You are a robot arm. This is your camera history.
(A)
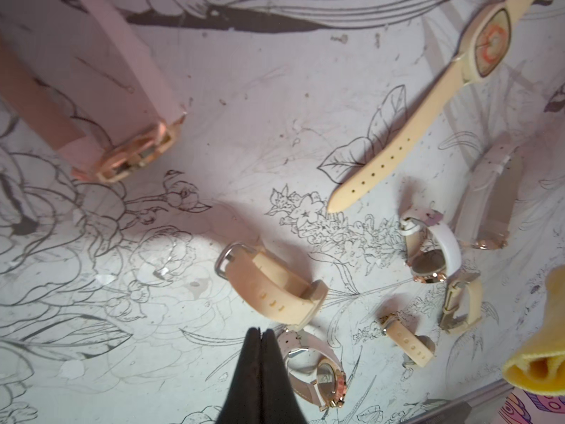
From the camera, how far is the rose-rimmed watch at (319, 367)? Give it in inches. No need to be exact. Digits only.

8

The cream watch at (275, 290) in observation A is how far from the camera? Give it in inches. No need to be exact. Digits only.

4

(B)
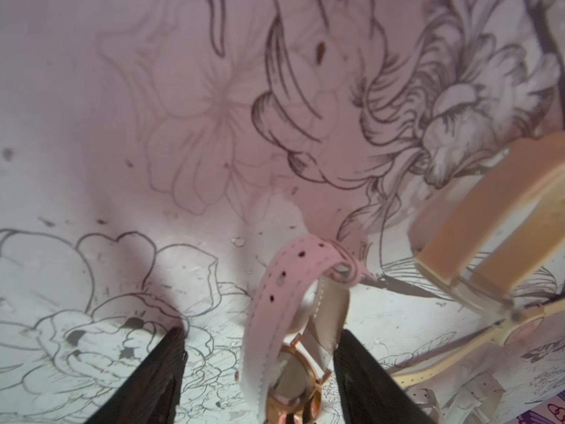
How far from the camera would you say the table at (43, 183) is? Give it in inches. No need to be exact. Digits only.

2

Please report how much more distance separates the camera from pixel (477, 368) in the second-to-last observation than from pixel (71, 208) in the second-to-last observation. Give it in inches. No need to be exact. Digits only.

13

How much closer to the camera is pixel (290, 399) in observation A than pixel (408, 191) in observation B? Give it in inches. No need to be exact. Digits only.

1

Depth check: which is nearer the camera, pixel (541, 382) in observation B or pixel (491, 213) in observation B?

pixel (491, 213) in observation B

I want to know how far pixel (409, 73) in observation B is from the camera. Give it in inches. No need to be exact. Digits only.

3

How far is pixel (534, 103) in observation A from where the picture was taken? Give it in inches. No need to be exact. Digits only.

8

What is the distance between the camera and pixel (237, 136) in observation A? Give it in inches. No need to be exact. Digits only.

4

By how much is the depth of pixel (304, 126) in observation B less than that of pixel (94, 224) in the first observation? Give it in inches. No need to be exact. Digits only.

1

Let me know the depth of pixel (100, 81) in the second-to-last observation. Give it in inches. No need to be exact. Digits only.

3

